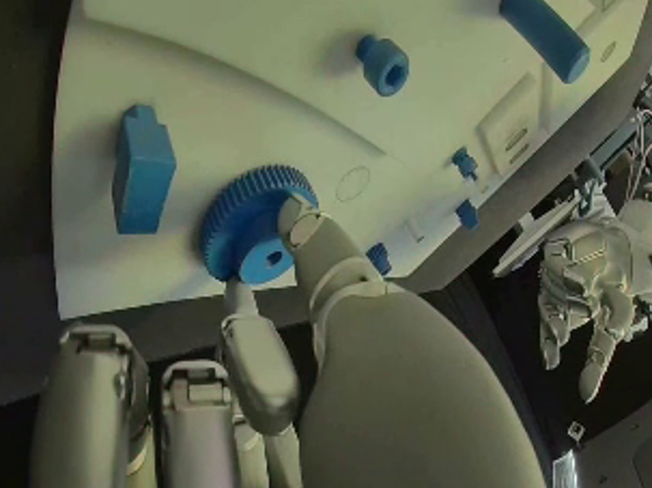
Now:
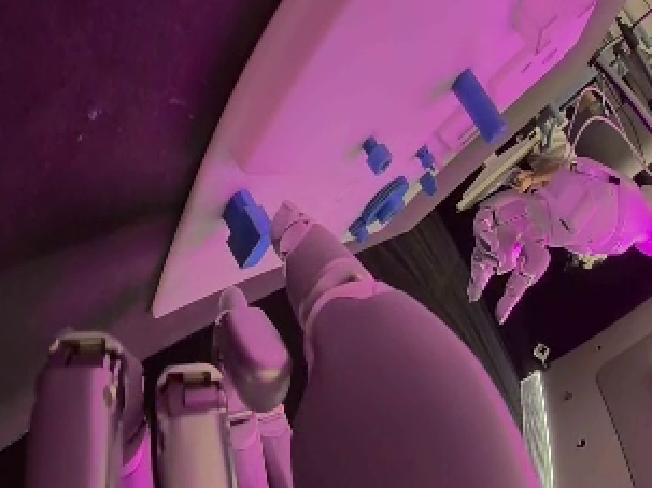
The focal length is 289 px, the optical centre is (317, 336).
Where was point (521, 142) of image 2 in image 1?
[560, 205]
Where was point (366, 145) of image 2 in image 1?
[363, 46]
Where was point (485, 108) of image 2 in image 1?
[552, 23]
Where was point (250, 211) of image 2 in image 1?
[135, 127]
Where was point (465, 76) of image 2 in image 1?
out of view
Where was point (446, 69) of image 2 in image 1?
out of view
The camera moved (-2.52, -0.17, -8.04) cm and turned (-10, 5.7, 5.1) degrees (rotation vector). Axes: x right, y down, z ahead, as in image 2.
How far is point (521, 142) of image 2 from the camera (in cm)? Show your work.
Match in image 1: (560, 205)
Lens distortion: too large to triangulate
Depth: about 121.1 cm
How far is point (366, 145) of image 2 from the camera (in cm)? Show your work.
Match in image 1: (363, 46)
Lens distortion: too large to triangulate
Depth: about 13.8 cm
